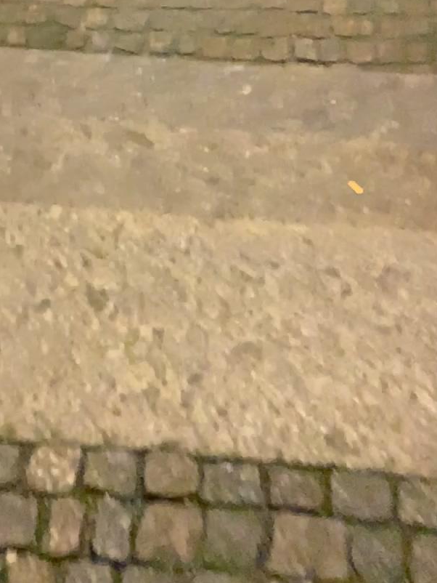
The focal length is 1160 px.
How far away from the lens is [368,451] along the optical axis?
1347 mm

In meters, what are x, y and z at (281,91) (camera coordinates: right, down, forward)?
(0.12, -0.38, 2.20)

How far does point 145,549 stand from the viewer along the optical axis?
1268mm

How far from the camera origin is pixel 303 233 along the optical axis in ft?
5.14

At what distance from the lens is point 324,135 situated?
2016 millimetres

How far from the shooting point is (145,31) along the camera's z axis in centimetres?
243

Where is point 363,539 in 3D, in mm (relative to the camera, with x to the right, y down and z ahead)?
(153, 262, 1283)

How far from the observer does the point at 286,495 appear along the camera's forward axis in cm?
131

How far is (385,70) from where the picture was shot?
2341 millimetres

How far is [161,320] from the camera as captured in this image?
4.75 ft

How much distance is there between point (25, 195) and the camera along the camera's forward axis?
5.73 ft
